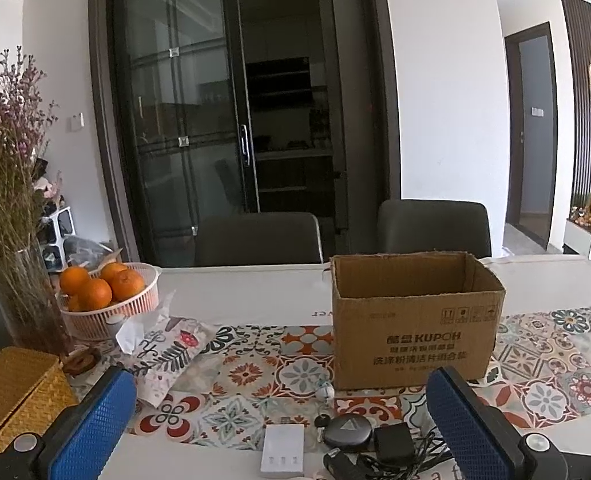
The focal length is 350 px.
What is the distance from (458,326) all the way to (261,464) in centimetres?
30.0

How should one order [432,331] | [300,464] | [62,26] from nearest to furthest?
1. [300,464]
2. [432,331]
3. [62,26]

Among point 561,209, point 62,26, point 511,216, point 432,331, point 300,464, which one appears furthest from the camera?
point 511,216

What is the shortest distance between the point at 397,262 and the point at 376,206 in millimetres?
1420

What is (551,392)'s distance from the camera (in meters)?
0.389

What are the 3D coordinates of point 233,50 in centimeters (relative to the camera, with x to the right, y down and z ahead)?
(-30.5, -97.2, 159.2)

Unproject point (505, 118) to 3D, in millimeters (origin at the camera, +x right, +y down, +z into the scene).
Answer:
(1062, -633, 1482)

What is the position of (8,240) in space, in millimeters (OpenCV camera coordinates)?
(-460, -10, 429)

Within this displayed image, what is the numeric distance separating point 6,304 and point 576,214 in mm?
3303

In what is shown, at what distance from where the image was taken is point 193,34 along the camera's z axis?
158.9 centimetres

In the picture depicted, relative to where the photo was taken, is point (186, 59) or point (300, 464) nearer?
point (300, 464)

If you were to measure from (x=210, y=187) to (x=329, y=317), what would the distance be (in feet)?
4.528

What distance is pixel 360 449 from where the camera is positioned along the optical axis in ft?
1.177

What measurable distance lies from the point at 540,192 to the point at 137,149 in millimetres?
3745

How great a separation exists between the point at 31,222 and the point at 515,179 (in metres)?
4.184

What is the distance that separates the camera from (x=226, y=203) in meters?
1.886

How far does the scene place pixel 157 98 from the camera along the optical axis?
5.641 ft

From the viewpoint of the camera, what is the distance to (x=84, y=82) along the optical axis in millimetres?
1581

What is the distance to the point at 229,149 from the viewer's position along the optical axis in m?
1.785

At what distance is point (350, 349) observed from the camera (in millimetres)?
440

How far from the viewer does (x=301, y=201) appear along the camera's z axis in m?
3.719

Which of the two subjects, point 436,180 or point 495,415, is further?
point 436,180

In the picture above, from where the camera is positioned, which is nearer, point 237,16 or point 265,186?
point 237,16
